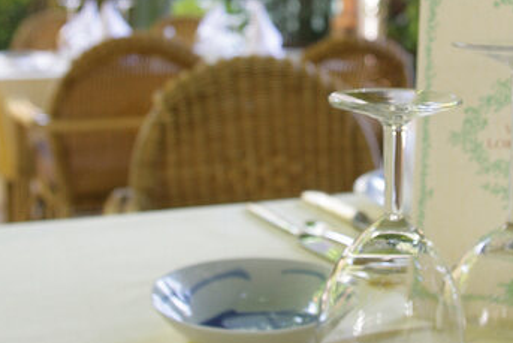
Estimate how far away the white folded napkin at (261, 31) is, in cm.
366.2
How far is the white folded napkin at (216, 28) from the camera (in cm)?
363.1
